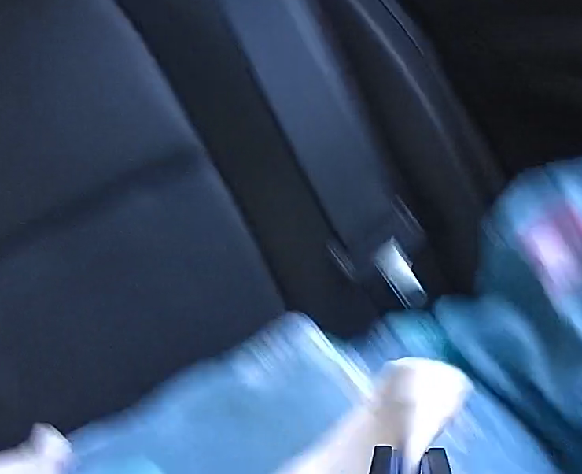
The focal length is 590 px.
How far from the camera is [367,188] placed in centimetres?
45.4

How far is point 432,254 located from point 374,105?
131 millimetres

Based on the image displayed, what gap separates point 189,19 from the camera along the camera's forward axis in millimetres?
475

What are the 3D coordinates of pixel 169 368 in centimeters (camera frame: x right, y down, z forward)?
(-10.0, 10.2, 45.8)

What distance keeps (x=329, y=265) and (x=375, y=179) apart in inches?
3.09

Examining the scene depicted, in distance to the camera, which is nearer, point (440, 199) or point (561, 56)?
point (561, 56)

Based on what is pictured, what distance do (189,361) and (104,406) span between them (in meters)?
0.081

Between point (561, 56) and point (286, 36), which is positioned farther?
point (286, 36)

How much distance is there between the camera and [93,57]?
18.32 inches

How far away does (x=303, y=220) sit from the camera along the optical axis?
0.476 meters

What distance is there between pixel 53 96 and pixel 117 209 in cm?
11.5

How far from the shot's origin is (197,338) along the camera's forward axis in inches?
18.27

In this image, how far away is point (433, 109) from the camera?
1.520 ft

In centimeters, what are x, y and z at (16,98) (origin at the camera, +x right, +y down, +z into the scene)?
(-23.8, -12.2, 45.2)

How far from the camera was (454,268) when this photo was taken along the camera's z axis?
44.3 cm

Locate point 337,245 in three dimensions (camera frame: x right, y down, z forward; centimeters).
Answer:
(3.7, 0.7, 46.6)

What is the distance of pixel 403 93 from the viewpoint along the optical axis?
469 millimetres

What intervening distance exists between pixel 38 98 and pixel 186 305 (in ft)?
0.717

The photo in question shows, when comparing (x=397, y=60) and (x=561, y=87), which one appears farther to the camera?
(x=397, y=60)

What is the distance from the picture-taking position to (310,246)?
0.477 m

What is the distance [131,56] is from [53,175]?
117 millimetres
